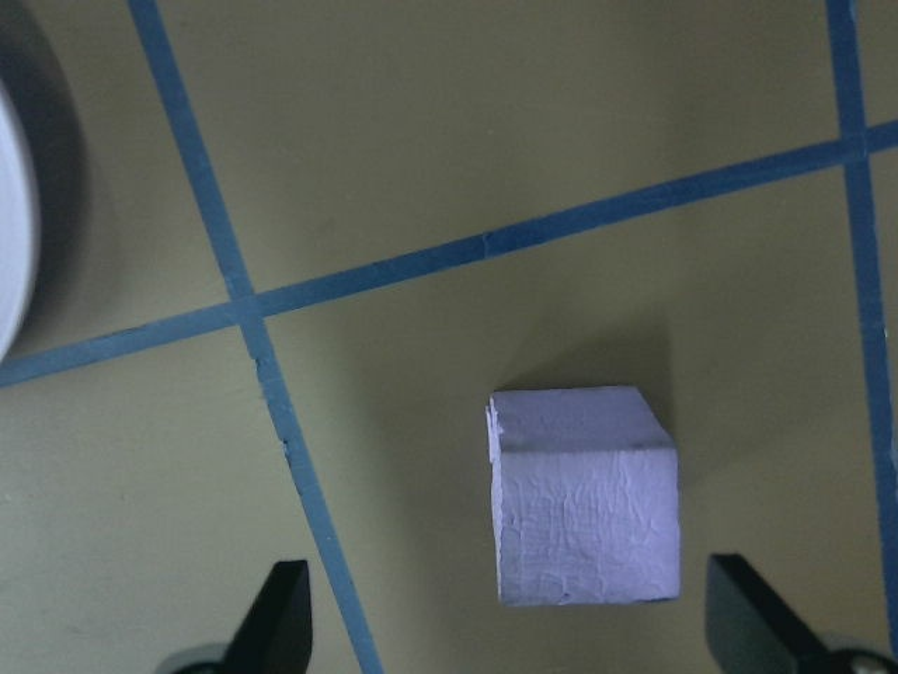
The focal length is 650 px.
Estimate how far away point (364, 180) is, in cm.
24.4
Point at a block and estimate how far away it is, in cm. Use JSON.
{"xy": [584, 496], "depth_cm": 21.2}
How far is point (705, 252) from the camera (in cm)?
25.0
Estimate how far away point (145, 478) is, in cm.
27.5
